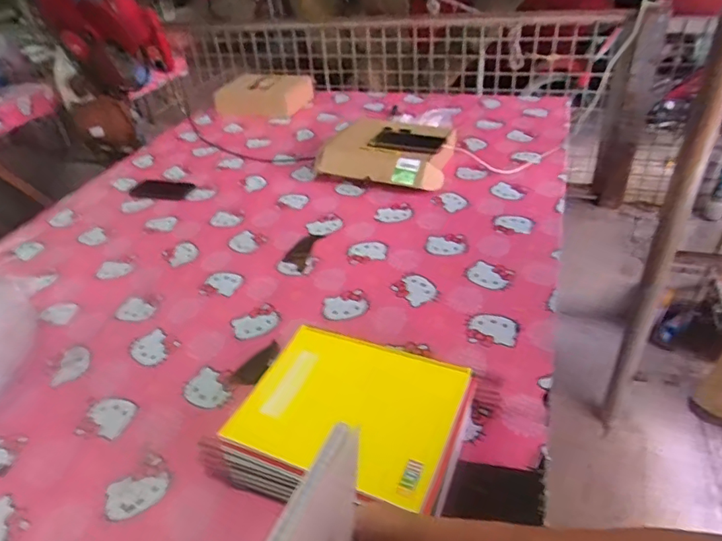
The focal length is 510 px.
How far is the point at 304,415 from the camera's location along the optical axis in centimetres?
62.1

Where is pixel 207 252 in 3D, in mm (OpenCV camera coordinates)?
(-335, -40, 1114)

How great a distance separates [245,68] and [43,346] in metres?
1.465

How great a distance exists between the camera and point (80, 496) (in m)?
0.669

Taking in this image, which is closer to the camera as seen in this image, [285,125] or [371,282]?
[371,282]

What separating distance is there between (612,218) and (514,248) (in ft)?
4.001

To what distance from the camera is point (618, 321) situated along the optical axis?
2.230 m

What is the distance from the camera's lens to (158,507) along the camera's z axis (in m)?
0.650

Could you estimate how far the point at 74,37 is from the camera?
174.9cm

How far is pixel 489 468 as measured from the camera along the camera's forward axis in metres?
0.644

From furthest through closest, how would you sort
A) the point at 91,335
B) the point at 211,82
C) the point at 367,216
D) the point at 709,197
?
the point at 211,82 → the point at 709,197 → the point at 367,216 → the point at 91,335

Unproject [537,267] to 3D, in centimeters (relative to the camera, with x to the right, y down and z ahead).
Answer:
(34.4, -0.6, 99.2)

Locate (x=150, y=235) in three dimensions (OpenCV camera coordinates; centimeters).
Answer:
(-49.5, -8.3, 119.7)

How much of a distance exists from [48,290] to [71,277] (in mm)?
52

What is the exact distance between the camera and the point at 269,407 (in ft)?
2.077

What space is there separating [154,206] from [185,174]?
180 mm

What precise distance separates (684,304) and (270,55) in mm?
1946

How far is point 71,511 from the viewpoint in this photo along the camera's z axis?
0.651 metres

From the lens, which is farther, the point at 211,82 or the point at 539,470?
the point at 211,82

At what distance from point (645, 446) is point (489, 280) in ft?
3.857

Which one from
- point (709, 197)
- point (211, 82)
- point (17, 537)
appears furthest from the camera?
point (211, 82)

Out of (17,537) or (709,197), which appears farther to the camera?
(709,197)

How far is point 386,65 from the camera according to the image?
1.860 meters
